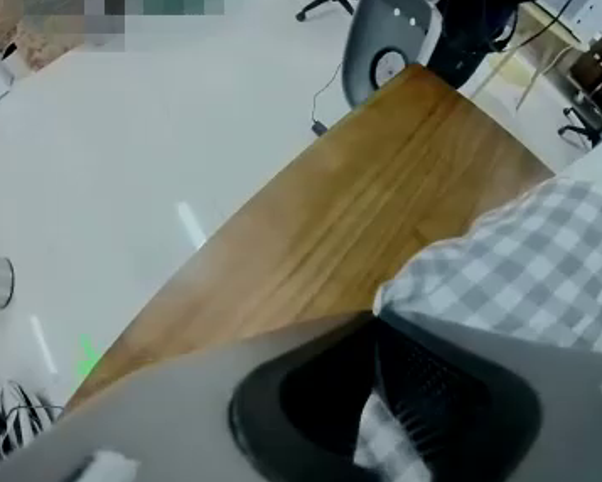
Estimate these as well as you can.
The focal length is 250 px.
depth from camera for the point at (245, 305)
Use centimeters. Number only. 26.8
What's the depth to the point at (211, 16), in centimeters? Number only. 118.4
How far away from the viewer does the point at (533, 182) sit, in centimeters? Number only. 27.1
